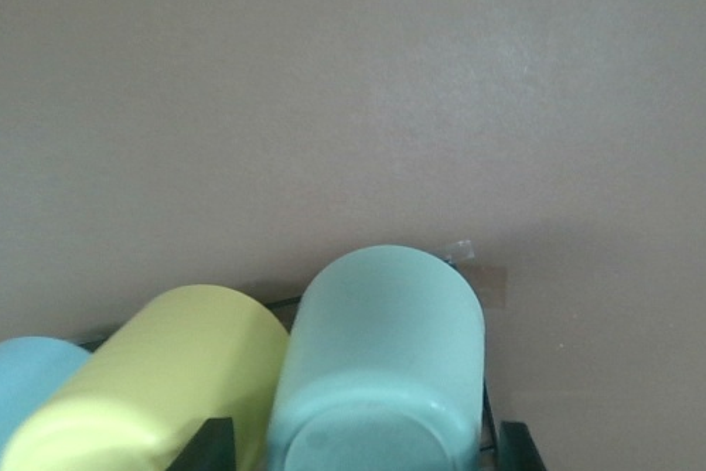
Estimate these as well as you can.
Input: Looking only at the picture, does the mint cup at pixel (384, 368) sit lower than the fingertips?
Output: No.
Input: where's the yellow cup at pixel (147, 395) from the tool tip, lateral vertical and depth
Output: 59 mm to the left; 20 mm up; 14 mm back.
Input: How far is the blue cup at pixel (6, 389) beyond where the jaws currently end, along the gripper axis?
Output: 24 mm.
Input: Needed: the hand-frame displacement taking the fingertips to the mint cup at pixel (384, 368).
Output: 5 mm to the right; 30 mm up; 20 mm back.
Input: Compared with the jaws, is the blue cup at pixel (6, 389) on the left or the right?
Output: Left.
